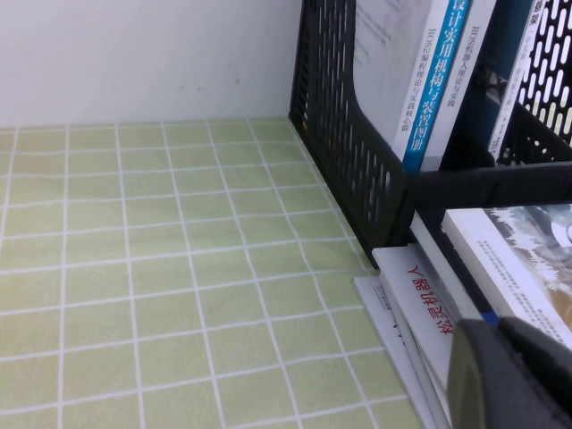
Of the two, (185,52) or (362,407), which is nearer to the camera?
(362,407)

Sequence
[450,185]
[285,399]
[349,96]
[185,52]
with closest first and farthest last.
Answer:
1. [285,399]
2. [450,185]
3. [349,96]
4. [185,52]

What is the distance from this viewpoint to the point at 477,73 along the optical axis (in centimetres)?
43.2

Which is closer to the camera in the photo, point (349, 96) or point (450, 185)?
point (450, 185)

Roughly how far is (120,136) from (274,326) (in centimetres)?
29.4

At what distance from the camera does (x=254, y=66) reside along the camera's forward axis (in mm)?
605

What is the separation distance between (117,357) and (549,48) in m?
0.515

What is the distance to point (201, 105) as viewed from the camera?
0.616m

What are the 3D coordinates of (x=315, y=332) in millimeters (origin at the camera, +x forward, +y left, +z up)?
(406, -21, -85)

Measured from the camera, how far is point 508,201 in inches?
17.81

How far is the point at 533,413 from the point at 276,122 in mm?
586

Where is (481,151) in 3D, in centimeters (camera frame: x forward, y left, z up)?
(45.1, -16.0, 5.6)

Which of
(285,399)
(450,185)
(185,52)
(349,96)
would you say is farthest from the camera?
(185,52)

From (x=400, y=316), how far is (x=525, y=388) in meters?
0.337

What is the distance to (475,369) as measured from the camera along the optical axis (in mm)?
95

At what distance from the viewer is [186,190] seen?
0.521 meters

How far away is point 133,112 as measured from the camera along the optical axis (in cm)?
59.7

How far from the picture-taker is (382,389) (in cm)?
37.7

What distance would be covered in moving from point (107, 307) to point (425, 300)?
236 millimetres

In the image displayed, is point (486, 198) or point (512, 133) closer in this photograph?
point (486, 198)

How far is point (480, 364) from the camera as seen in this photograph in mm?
91

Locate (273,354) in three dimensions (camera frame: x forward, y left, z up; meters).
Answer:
(0.387, 0.009, -0.096)

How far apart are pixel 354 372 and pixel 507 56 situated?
0.830 feet
